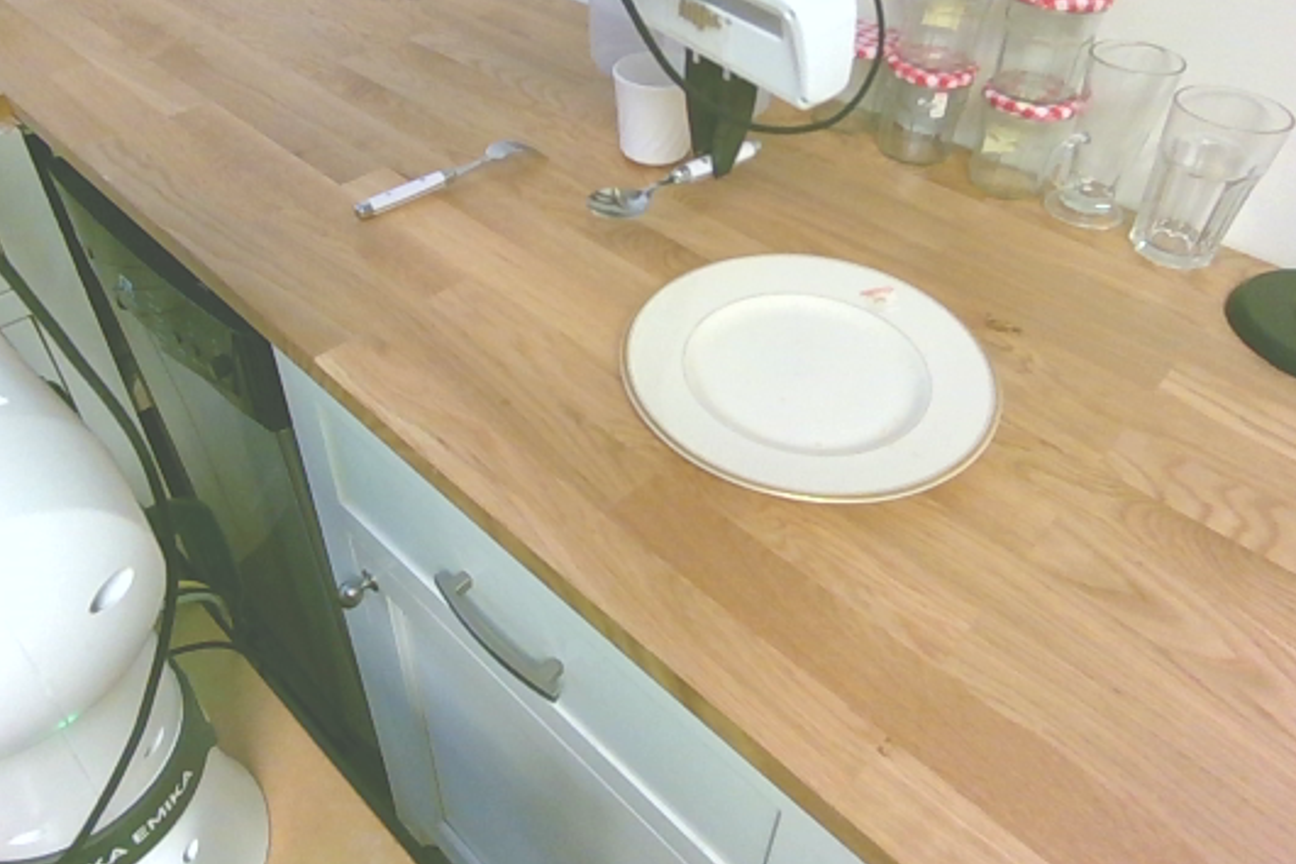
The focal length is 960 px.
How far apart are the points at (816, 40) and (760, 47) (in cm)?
4.6
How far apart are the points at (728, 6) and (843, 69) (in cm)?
8.7
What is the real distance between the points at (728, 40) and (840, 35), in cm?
8.0
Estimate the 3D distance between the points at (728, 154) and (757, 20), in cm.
12.6
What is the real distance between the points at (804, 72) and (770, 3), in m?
0.046
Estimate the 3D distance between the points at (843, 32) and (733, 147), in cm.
14.3
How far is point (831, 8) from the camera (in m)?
0.577
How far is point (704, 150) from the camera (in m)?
0.727
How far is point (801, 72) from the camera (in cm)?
58.9
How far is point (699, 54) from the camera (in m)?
0.681
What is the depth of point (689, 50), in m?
0.687
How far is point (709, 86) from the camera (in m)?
0.693
